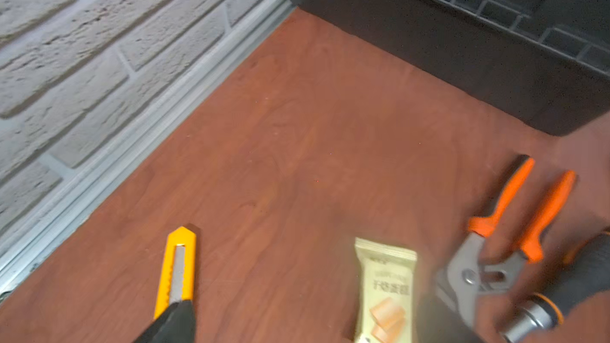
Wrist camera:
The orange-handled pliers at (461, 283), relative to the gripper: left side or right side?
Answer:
right
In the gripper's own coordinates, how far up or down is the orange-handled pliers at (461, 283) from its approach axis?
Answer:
down by 12.1 cm
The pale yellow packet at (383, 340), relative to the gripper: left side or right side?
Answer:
right
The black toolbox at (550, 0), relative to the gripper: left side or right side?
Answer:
right
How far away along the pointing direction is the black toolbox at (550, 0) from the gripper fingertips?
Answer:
20.4 cm
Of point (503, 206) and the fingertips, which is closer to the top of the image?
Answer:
point (503, 206)
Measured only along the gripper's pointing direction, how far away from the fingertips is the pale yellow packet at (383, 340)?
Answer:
6.9 cm
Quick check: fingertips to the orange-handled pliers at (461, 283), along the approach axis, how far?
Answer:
10.5 cm
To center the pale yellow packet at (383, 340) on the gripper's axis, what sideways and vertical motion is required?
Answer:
right by 5.7 cm and down by 13.5 cm
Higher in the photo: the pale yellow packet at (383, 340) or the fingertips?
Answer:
the fingertips
